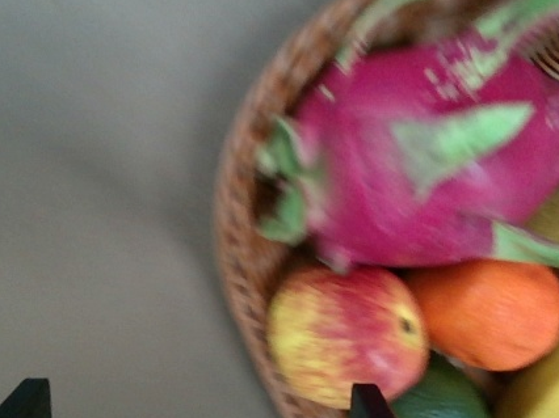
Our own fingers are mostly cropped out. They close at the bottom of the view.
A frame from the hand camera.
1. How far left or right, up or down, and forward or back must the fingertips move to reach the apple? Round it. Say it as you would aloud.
six centimetres to the right; one centimetre up; six centimetres forward
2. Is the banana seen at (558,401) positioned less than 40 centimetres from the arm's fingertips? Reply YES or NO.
YES
